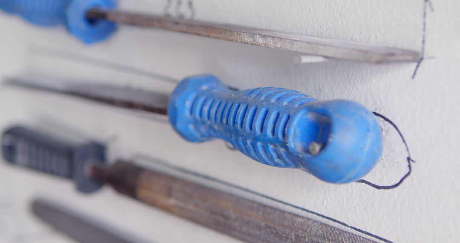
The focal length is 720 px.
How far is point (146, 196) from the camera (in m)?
0.416
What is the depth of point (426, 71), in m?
0.296
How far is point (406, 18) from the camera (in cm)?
30.0
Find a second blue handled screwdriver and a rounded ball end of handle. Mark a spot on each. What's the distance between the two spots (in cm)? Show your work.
Second blue handled screwdriver: pixel (255, 122), depth ~ 30.1 cm
Rounded ball end of handle: pixel (335, 140), depth ~ 27.2 cm
Gap across the image ~ 3.0 cm
Depth gap = 30.1 - 27.2 = 2.9 cm
Distance = sqrt(gap across the image**2 + depth gap**2) = sqrt(3.0**2 + 2.9**2) = 4.2 cm
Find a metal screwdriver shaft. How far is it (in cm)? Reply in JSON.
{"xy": [260, 39], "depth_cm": 30.4}
